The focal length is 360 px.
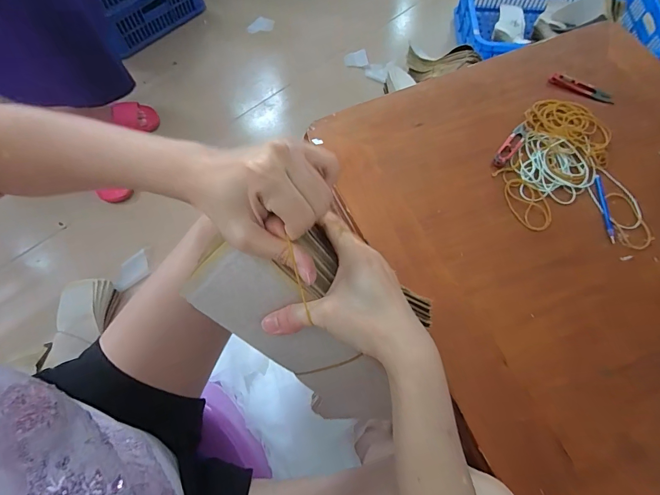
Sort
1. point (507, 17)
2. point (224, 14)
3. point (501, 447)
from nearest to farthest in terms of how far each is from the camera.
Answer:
point (501, 447) < point (507, 17) < point (224, 14)

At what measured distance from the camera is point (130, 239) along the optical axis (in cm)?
97.6

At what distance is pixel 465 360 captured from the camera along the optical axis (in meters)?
0.415

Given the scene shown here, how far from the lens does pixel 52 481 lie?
244 millimetres

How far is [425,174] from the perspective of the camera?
20.58 inches

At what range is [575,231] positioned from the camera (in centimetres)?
48.8

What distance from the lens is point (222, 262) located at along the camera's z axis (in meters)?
0.255

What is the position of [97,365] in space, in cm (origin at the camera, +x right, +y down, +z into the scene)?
(-28.0, 14.2, 43.8)

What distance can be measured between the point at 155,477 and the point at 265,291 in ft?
0.721

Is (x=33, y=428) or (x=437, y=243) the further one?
(x=437, y=243)

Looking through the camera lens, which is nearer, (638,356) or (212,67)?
(638,356)

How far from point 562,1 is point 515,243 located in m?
1.282

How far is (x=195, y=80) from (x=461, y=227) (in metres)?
1.124

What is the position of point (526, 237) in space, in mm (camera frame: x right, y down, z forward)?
(261, -14, 484)

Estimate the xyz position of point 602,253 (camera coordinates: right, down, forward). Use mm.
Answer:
(356, 8, 474)

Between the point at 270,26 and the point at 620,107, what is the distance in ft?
3.755

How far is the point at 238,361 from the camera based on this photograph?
71.0 centimetres

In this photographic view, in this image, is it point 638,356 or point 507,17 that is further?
point 507,17

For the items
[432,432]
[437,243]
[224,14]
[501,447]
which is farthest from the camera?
[224,14]

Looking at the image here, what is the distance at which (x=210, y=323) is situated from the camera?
1.519 feet

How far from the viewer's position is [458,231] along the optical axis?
485 millimetres

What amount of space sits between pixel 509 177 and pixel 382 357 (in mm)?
397

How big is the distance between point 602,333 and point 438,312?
190 mm
